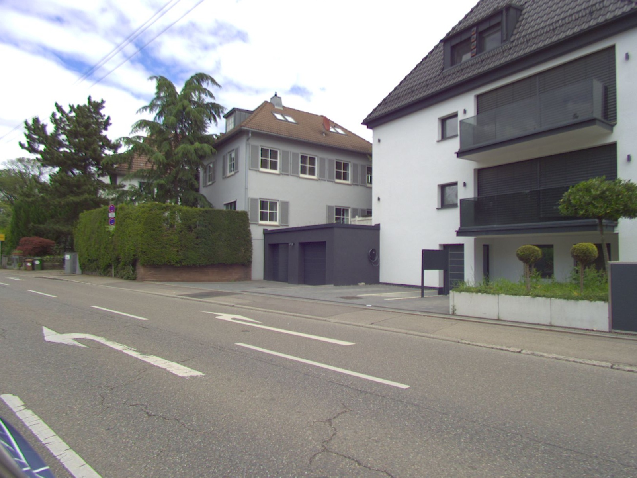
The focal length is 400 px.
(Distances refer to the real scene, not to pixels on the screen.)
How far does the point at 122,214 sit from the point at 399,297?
14668 mm

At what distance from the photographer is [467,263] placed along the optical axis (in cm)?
1428

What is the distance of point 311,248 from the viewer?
1878 centimetres

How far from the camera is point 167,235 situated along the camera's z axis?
1894 centimetres

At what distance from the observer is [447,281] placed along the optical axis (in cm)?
1338

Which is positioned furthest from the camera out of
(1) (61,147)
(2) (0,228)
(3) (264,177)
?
(2) (0,228)

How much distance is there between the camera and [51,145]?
30764 mm

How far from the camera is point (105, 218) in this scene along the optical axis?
21.0 m

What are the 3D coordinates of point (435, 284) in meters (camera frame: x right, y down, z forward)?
(4.58, 1.73, 15.45)

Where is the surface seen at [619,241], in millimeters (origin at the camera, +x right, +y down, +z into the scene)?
(8787, 67, 11492)

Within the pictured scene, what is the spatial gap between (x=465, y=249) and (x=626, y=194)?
6.37m

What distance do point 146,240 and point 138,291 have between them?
421 cm

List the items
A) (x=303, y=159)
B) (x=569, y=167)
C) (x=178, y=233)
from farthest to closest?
(x=303, y=159) → (x=178, y=233) → (x=569, y=167)

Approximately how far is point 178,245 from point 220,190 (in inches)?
266

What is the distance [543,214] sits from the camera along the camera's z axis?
12257 mm

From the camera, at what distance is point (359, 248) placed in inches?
687

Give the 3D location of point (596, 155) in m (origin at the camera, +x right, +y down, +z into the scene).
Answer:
(7.89, -2.30, 11.18)

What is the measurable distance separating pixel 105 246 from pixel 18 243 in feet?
79.7

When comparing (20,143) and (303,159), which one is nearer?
(303,159)

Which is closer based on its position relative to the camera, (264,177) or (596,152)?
(596,152)

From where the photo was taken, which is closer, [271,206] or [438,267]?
[438,267]

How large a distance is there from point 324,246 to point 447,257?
6242 mm

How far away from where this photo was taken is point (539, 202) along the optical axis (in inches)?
481
